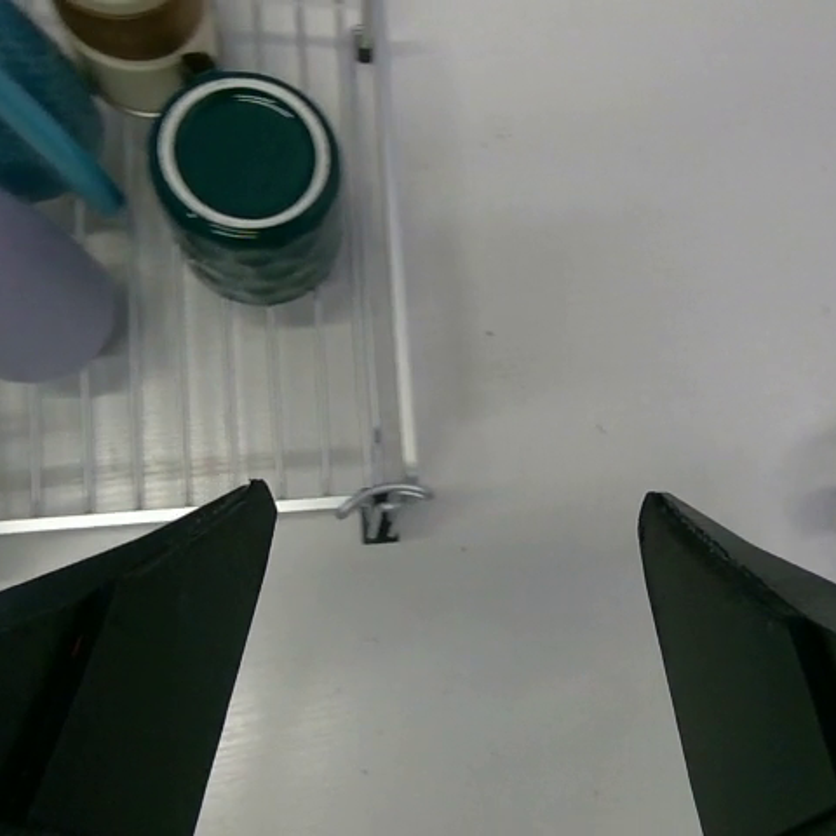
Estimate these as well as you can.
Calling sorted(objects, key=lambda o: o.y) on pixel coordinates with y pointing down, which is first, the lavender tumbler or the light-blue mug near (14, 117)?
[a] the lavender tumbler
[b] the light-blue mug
[b]
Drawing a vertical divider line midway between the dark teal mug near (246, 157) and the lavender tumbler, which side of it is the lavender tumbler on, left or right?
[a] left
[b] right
[a]
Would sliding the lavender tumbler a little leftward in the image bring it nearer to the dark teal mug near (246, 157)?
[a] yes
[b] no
[b]
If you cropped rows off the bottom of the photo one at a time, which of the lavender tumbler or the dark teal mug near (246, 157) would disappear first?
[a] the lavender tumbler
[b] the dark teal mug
[a]
